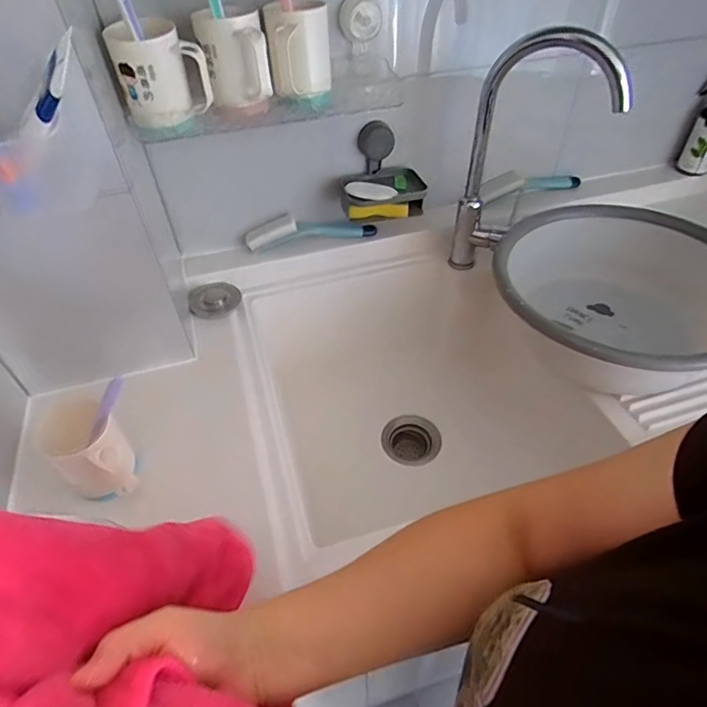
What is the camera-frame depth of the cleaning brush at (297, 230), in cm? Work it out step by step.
Edge pixels: (243, 240), (373, 224)
True size across the line of sight ≈ 22.9 cm
Size in the image = √((373 - 243)² + (240 - 224)²) = 131 px
Focal length ≈ 490 px
Distance = focal length · true size / size in the image = 490 · 22.9 / 131 = 85.7 cm
